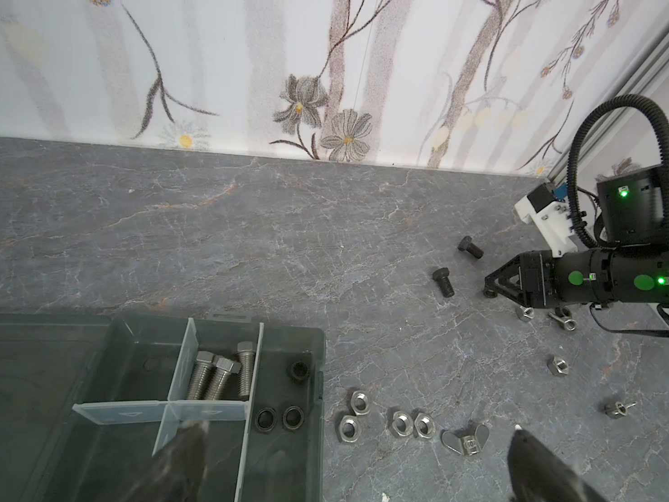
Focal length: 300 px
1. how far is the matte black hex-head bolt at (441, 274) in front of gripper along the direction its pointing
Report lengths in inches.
The matte black hex-head bolt at (441, 274) is 13.5 in ahead.
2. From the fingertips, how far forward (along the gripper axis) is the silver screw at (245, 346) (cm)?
Approx. 18.7 cm.
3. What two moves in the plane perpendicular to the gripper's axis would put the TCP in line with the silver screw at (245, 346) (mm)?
The sideways and vertical offset from the gripper's axis to the silver screw at (245, 346) is 112 mm left and 120 mm down.
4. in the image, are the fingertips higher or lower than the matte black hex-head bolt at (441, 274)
In the image, the fingertips appear lower than the matte black hex-head bolt at (441, 274).
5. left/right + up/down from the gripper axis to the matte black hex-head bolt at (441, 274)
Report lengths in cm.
The sideways and vertical offset from the gripper's axis to the matte black hex-head bolt at (441, 274) is 13.4 cm right and 12.5 cm down.
